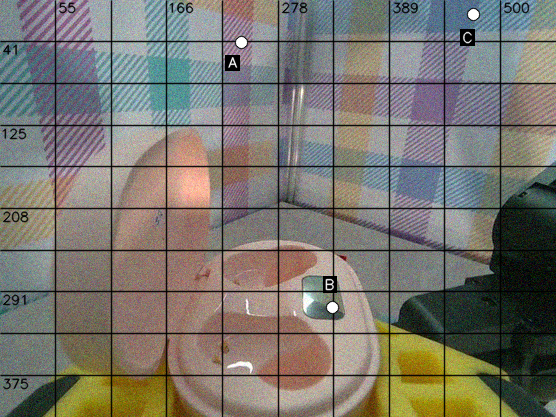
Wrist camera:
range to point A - 72cm
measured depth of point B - 7cm
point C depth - 65cm
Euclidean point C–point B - 79cm
